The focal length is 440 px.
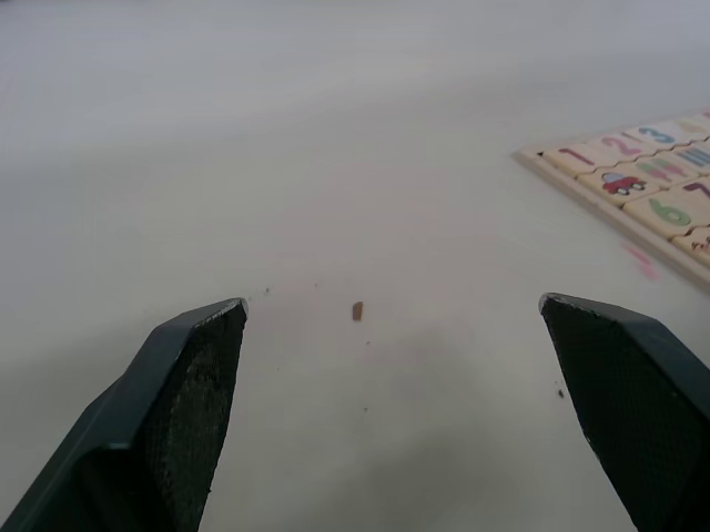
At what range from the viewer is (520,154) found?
0.803 ft

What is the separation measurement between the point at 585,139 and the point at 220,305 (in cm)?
25.9

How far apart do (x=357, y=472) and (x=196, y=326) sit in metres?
0.063

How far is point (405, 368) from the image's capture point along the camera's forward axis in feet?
0.450

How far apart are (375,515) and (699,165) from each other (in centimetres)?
26.8

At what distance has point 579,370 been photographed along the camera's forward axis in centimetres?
8.6

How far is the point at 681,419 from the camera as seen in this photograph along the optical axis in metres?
0.060

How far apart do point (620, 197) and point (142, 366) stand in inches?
9.05

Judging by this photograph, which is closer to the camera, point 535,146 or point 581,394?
point 581,394

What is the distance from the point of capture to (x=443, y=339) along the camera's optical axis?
0.480 feet

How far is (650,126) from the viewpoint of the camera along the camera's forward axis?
0.284 meters

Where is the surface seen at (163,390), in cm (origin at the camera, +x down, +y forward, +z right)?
(1.7, 6.1, -2.7)

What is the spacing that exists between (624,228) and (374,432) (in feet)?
0.516

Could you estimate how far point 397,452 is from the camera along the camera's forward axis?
0.384 feet

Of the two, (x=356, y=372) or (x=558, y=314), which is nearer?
(x=558, y=314)

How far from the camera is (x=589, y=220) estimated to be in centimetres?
20.4

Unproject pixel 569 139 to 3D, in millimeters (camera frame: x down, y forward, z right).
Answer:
(-78, 264, 131)

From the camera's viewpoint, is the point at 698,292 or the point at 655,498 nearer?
the point at 655,498

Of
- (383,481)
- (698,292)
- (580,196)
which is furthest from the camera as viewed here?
(580,196)

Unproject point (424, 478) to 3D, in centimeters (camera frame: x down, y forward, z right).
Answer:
(5.4, 11.1, 1.8)

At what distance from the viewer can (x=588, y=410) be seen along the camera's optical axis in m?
0.082

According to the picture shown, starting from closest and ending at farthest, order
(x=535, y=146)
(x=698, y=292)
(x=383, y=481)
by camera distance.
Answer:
(x=383, y=481)
(x=698, y=292)
(x=535, y=146)

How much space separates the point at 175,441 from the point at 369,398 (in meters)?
0.073
